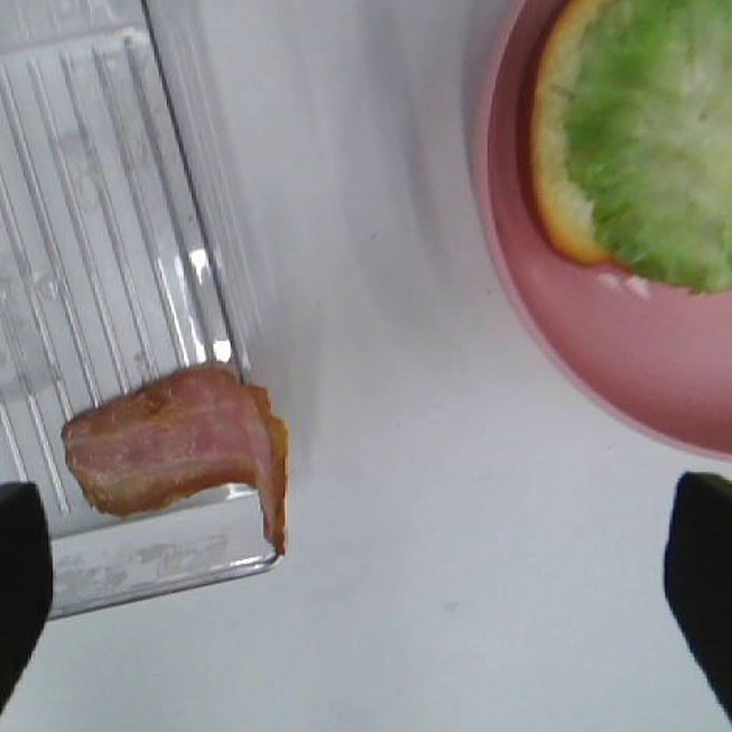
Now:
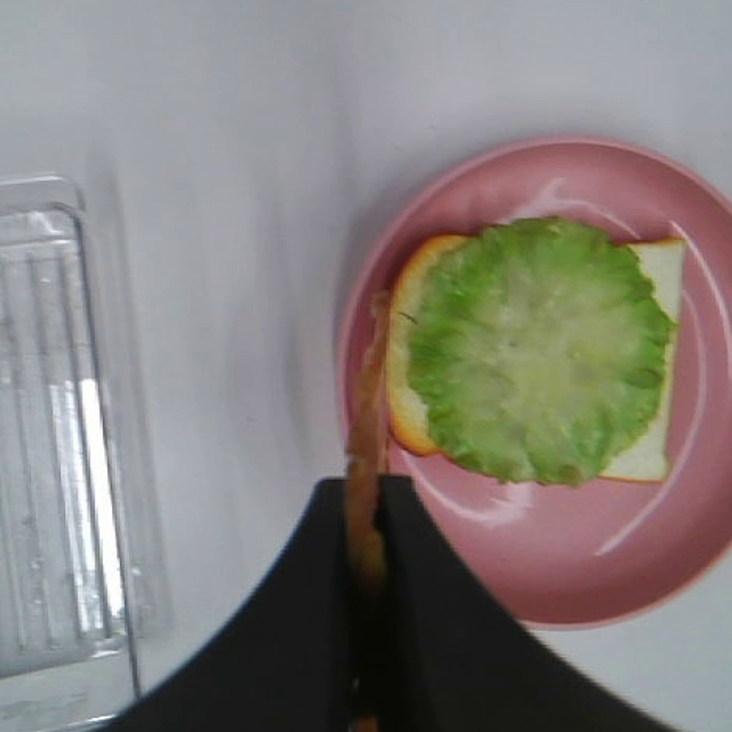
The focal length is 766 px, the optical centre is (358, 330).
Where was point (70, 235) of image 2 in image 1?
[138, 24]
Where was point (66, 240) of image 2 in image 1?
[133, 30]
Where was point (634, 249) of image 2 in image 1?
out of view
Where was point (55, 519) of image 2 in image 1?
[166, 355]
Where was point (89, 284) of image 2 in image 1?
[170, 79]
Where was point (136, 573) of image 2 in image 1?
hidden
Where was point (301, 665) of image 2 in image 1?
on the gripper
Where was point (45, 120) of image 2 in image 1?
out of view
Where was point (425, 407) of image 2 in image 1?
[591, 204]
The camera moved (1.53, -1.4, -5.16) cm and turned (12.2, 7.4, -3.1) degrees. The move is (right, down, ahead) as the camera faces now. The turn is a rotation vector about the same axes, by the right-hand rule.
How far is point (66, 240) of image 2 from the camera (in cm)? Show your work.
Match in image 1: (133, 30)
Lens distortion: small
Without the rotation = (133, 30) rotated by (-12.2, -7.4, 3.1) degrees = (50, 183)
Parallax in y = 183 - 240 = -57 px
Pixels from centre = 183 - 330 = -147 px
Depth = (focal length * move down - pixels from centre * move ahead) / parallax = (766 * (-1.4) - (-147) * (-5.16)) / (-57) = (-1072.4 - 758.52) / (-57) = -1830.92 / (-57) = 32.1 cm
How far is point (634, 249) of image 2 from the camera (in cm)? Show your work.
Match in image 1: out of view, so can't triangulate
Estimated depth ~ 33.4 cm
